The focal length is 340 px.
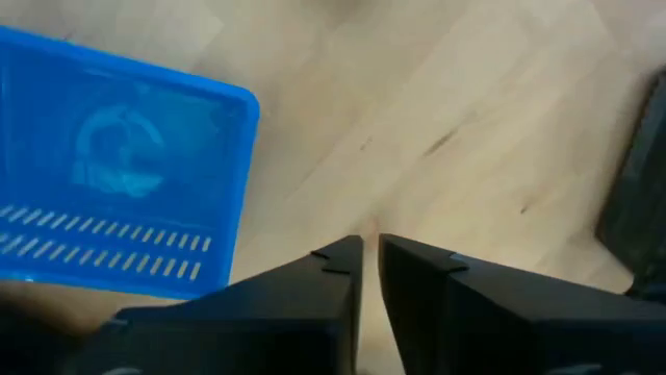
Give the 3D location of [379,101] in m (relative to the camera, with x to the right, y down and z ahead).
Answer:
(0.029, -0.058, 0.223)

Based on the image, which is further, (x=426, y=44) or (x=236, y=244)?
(x=236, y=244)

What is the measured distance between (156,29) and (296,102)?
8.7 centimetres

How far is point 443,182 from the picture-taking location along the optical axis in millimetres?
252

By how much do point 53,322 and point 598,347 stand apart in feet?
1.04

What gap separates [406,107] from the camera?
0.23m

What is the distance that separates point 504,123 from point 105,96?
0.858ft

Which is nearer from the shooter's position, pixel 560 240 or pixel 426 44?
pixel 426 44

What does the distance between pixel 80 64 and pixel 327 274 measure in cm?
20.3

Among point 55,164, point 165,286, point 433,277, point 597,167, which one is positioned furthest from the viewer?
point 597,167

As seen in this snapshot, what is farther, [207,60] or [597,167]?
[597,167]

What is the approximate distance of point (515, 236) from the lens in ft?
0.93

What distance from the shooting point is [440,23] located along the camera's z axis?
21.2cm

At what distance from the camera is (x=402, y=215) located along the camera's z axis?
256 mm

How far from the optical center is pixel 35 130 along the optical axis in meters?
0.19

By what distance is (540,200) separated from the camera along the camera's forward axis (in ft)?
0.90

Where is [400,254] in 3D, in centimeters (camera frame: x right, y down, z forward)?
(1.7, 1.7, 9.0)

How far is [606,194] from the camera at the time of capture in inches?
11.08

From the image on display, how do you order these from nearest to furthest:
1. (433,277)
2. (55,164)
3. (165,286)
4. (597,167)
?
(433,277) < (165,286) < (55,164) < (597,167)

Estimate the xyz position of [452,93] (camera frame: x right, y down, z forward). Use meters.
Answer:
(0.080, -0.066, 0.229)

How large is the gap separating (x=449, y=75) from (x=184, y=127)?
17.4cm

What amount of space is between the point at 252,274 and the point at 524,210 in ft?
0.73

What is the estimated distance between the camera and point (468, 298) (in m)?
0.06
